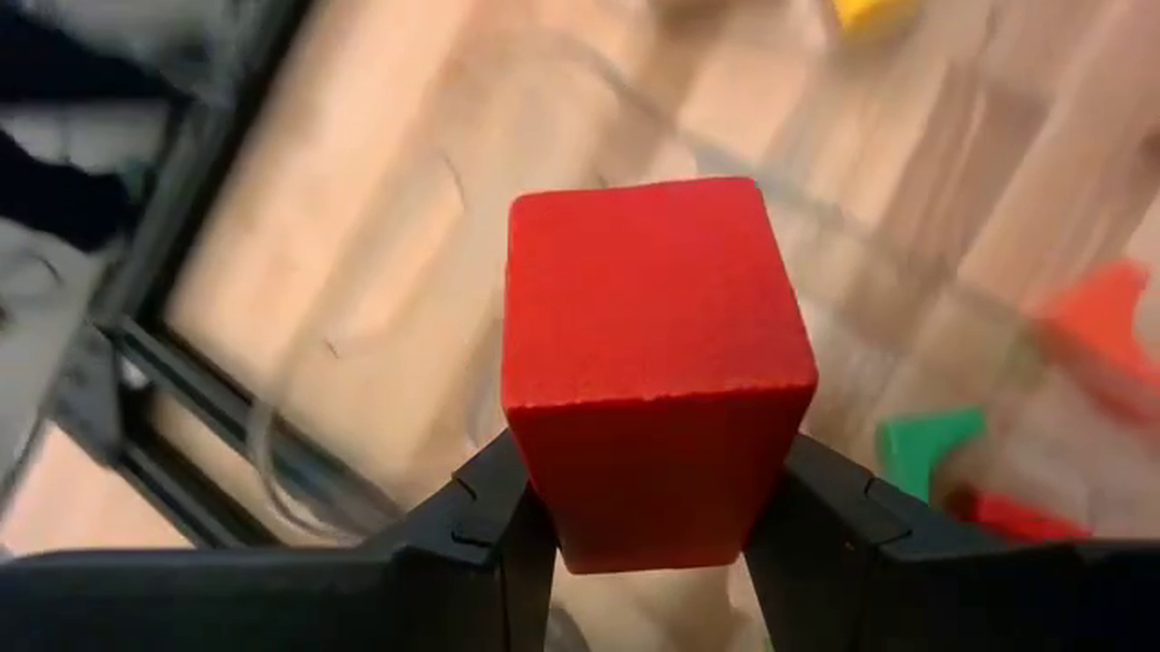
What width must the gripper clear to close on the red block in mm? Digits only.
30

